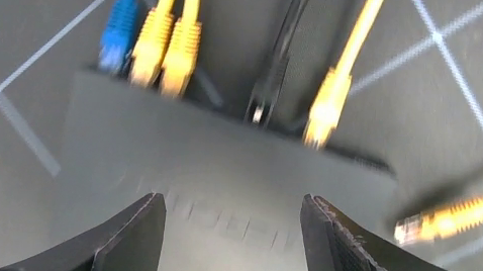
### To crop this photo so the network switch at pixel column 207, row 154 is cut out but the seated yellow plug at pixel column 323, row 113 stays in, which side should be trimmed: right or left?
left

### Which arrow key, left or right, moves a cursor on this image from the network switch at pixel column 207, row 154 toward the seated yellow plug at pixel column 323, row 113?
right

